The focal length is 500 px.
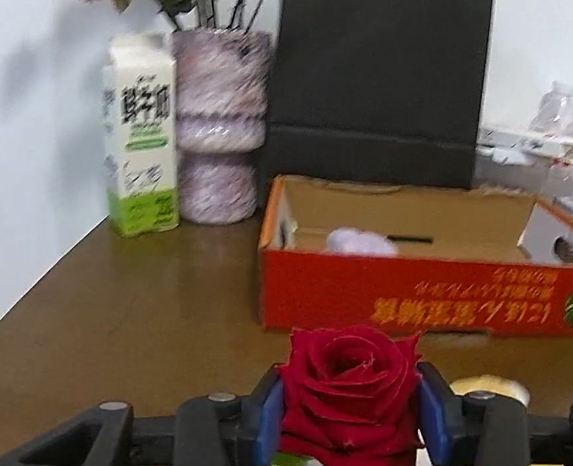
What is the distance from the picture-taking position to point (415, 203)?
0.57 m

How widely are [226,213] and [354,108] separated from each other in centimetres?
20.1

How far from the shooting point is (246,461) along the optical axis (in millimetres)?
97

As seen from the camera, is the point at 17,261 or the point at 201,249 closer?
the point at 201,249

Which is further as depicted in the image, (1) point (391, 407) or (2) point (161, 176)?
(2) point (161, 176)

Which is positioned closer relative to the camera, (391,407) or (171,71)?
(391,407)

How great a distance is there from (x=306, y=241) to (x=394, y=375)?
17.51 inches

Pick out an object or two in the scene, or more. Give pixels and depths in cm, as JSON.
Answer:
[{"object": "open red cardboard box", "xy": [436, 275], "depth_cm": 36.1}, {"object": "black paper bag", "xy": [379, 74], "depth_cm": 54.9}, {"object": "milk carton", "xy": [140, 141], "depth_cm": 54.2}]

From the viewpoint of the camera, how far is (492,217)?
0.57 m

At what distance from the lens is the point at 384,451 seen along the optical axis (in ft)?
0.39

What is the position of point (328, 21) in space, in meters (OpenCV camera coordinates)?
(0.042, -0.245, 0.537)

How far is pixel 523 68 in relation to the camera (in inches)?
24.84

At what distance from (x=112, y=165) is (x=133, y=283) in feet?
0.56

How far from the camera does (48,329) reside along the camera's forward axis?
37.2 centimetres

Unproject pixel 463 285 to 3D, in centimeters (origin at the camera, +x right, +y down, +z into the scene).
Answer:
(13.5, 4.0, 36.3)

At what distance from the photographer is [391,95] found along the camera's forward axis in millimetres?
555

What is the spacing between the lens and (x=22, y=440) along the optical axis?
252mm

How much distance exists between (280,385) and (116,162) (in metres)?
0.47
